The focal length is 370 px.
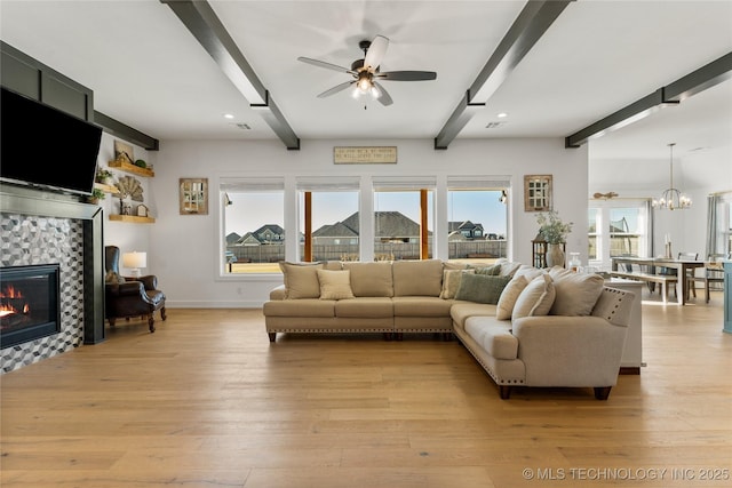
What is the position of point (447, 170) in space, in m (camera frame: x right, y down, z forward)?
(1.39, -1.24, 6.28)

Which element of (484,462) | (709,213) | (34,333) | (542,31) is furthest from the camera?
(709,213)

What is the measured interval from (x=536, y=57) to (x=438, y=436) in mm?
3363

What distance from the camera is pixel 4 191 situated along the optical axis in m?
3.05

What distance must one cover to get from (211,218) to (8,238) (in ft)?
10.1

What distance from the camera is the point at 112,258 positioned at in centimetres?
486

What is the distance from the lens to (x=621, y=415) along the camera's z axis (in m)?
2.37

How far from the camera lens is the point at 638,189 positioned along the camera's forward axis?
340 inches

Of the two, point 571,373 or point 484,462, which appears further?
point 571,373

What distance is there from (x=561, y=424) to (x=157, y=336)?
4229mm

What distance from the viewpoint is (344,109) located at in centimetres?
480

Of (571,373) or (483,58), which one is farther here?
(483,58)

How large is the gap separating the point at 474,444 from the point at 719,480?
3.66 ft

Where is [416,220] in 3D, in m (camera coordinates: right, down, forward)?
(0.89, -0.42, 6.47)

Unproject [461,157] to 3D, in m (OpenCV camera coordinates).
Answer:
(1.62, -1.47, 6.28)

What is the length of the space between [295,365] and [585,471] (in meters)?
2.29

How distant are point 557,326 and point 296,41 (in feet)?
10.0

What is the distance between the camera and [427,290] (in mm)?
4500

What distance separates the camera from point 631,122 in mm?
5211

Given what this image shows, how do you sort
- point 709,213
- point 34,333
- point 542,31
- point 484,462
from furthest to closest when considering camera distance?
point 709,213 > point 34,333 > point 542,31 > point 484,462

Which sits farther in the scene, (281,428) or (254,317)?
(254,317)

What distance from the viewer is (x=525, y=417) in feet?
7.66

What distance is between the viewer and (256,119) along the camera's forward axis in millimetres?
5215
